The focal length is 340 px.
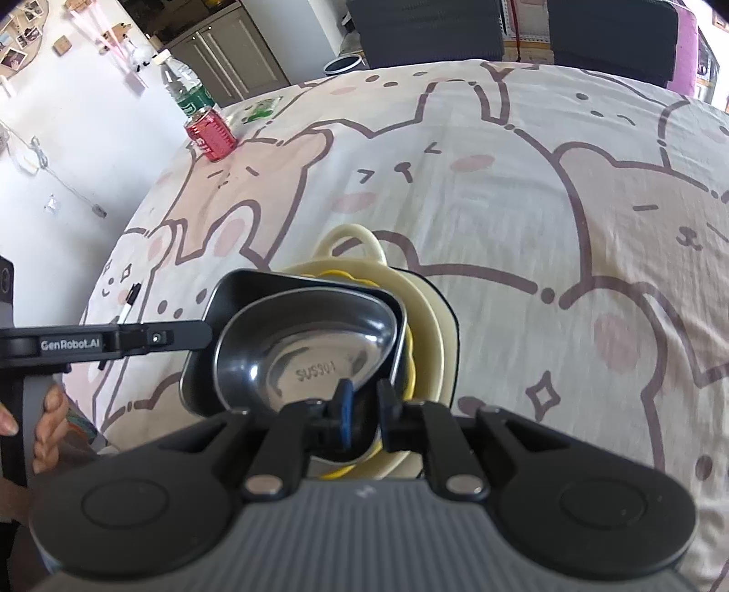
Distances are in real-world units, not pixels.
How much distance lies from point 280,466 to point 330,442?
0.029m

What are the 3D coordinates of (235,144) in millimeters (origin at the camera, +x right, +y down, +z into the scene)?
(-240, -307, 548)

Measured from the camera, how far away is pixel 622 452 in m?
0.184

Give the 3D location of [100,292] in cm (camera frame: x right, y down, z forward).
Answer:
(-51.5, -3.2, 51.5)

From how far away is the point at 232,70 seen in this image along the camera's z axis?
2.012 metres

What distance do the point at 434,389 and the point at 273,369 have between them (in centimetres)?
9.8

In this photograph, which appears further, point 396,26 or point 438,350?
point 396,26

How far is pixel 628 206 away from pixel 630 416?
0.699ft

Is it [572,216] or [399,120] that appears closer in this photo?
[572,216]

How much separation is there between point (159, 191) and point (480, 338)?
26.67 inches

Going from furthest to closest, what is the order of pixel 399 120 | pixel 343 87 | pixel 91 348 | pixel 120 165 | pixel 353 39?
1. pixel 353 39
2. pixel 120 165
3. pixel 343 87
4. pixel 399 120
5. pixel 91 348

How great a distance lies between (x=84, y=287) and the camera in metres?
0.820

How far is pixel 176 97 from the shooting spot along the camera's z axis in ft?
1.624

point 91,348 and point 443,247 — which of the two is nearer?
point 91,348

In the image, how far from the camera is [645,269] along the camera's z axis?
23.2cm

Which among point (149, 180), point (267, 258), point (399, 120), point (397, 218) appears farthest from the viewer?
point (149, 180)

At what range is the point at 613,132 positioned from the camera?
30.3 cm

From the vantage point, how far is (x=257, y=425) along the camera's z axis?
0.085 meters

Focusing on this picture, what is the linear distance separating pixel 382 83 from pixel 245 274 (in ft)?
1.547

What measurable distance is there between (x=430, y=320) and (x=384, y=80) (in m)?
0.489

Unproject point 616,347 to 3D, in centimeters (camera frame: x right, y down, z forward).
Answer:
(20.5, 3.2, 21.9)

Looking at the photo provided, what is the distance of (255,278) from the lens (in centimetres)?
20.6

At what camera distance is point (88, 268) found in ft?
2.709
